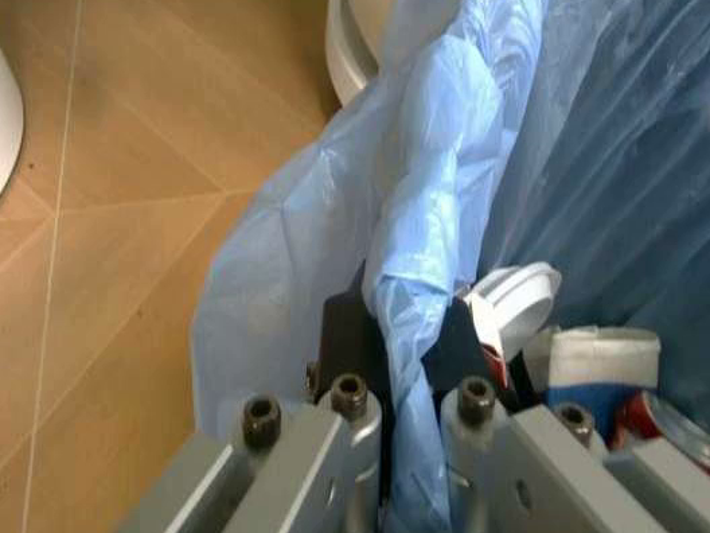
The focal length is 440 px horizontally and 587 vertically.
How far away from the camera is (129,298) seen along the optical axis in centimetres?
47.4

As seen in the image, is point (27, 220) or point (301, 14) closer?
point (27, 220)

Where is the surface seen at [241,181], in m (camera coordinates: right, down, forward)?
(-0.142, -0.080, 0.556)

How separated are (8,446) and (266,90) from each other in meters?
0.431

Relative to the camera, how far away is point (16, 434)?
405 mm

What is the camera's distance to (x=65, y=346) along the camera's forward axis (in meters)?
0.443

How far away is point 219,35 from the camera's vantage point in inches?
25.89

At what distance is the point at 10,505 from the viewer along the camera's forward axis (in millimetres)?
381

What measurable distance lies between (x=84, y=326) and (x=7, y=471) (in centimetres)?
11.7

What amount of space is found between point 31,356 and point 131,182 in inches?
7.18

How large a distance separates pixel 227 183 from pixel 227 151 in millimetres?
40

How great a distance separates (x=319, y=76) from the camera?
652mm

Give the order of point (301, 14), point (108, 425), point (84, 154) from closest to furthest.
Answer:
1. point (108, 425)
2. point (84, 154)
3. point (301, 14)

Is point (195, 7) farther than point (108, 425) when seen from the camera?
Yes

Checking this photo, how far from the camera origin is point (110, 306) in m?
0.467

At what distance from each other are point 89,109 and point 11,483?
0.352 m

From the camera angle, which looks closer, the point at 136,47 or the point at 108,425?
the point at 108,425

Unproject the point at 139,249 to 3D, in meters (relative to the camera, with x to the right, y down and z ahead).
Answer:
(-0.245, -0.014, 0.500)

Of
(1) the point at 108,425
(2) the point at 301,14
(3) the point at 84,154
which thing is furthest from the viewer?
(2) the point at 301,14

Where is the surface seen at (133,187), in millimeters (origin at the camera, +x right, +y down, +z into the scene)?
(-267, -71, 531)

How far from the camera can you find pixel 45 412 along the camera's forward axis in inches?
16.35

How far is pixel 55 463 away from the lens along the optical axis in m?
0.399

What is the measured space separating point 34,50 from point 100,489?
468 mm
